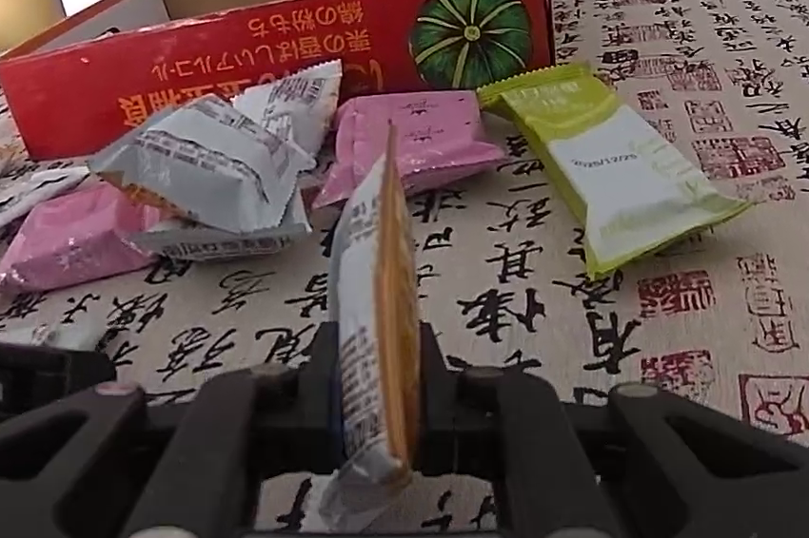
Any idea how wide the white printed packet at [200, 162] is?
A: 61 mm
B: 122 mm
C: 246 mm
A
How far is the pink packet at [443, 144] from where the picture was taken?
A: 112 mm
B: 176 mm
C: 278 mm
C
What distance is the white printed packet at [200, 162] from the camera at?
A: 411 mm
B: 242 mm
B
